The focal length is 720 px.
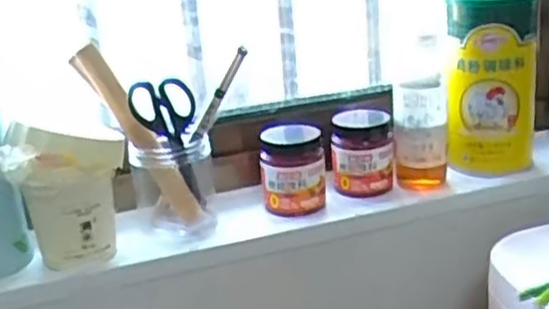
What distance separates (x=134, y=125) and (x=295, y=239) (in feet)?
0.649

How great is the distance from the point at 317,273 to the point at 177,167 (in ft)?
0.599

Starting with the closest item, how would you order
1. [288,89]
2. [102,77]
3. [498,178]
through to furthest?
[102,77] < [498,178] < [288,89]

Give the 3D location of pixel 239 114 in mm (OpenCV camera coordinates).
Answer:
(-41, -47, 845)

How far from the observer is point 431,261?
793 millimetres

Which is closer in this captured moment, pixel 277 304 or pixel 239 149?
pixel 277 304

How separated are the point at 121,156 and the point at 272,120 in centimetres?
19.2

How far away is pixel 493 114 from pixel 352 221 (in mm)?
207

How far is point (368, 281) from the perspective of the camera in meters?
0.783

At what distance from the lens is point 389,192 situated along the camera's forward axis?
80.4cm

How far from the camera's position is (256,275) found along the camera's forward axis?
0.729 meters

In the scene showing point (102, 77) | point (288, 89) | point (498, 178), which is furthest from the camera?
point (288, 89)

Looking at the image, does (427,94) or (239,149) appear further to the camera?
(239,149)

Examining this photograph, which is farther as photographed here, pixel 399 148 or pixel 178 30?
pixel 178 30

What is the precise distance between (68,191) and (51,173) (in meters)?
0.025

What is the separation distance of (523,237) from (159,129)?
38.4cm

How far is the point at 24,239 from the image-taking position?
709mm

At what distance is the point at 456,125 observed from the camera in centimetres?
83.2

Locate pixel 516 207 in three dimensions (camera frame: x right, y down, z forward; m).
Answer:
(0.269, 0.059, 0.807)

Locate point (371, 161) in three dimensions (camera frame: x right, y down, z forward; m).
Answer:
(0.104, 0.008, 0.782)

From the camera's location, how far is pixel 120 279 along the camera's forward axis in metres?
0.690

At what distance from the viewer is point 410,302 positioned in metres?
0.806

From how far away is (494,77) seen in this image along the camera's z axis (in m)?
0.800
